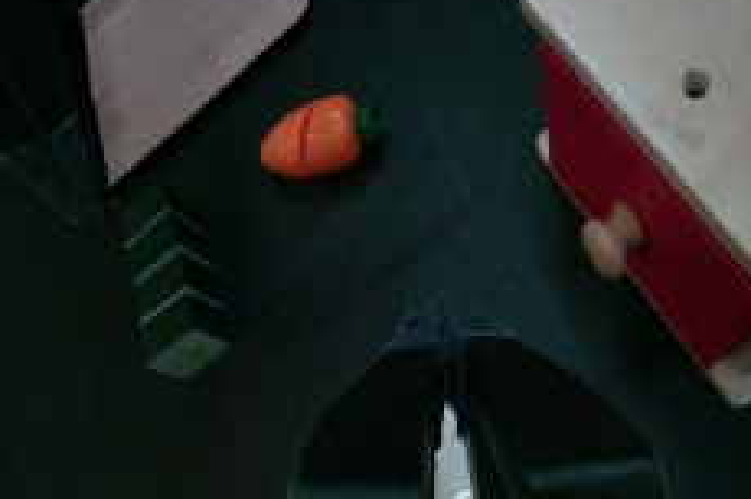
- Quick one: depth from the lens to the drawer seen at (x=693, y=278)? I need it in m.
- Roughly 0.204 m.
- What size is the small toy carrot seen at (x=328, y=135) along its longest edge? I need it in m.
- I make the small toy carrot seen at (x=328, y=135) about 0.080 m.
